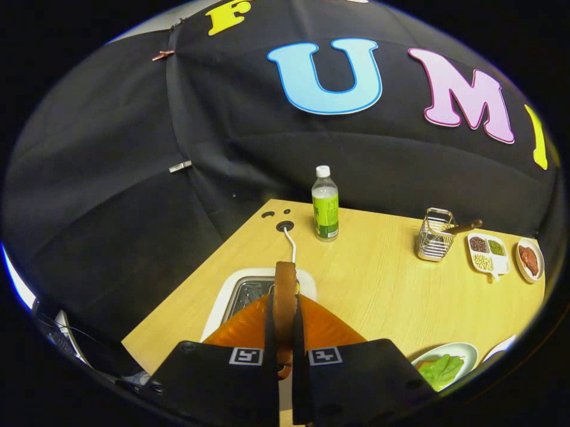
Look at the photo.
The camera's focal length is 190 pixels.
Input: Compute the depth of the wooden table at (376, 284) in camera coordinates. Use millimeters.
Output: 336 mm
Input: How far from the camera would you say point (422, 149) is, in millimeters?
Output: 391 mm
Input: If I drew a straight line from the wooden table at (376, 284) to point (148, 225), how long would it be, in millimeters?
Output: 814 mm
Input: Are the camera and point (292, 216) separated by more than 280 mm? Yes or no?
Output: yes
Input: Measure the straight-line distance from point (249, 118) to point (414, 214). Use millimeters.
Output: 639 mm
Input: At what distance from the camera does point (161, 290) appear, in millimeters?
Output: 690 mm
